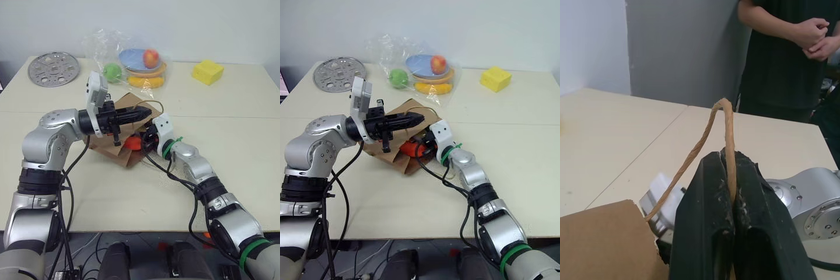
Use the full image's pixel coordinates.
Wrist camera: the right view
What's the depth to the person at (x=798, y=46)?
0.816 m
What's the depth to the spot at (x=812, y=56)?
0.782 m
What's the depth to the spot at (x=637, y=179)?
0.395 m
What's the depth to the spot at (x=804, y=117)?
0.917 m
What's the depth to the spot at (x=795, y=193)?
0.214 m
What's the depth to the spot at (x=818, y=173)?
0.223 m
